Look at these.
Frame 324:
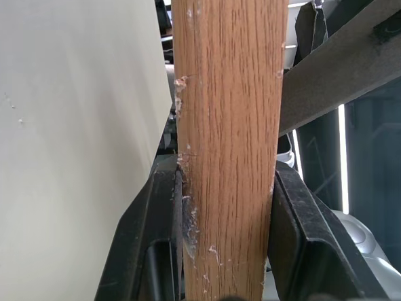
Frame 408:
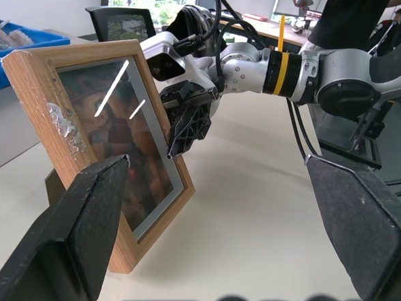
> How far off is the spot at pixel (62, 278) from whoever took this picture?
0.061m.
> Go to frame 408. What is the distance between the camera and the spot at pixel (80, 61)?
0.180m.
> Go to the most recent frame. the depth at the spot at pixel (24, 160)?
0.297m.
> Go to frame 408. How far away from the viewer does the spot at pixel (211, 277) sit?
0.222m.
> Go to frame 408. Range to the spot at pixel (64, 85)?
0.166m.
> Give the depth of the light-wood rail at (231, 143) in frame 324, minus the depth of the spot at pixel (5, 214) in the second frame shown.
-0.164m.
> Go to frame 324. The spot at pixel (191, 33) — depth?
0.066m.
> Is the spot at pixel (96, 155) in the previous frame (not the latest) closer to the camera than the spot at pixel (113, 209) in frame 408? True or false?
False.
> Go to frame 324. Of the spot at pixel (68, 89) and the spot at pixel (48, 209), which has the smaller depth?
The spot at pixel (48, 209).
